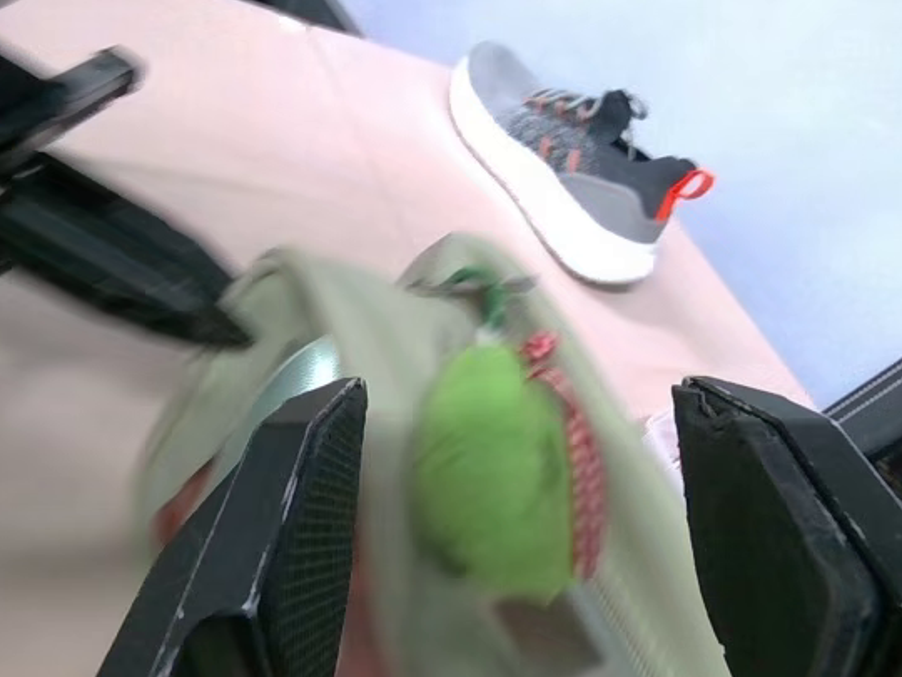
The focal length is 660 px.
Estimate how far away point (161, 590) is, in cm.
6.2
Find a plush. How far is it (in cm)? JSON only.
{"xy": [491, 462], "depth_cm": 13.1}
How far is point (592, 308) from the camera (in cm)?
49.5
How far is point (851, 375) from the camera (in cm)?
77.2
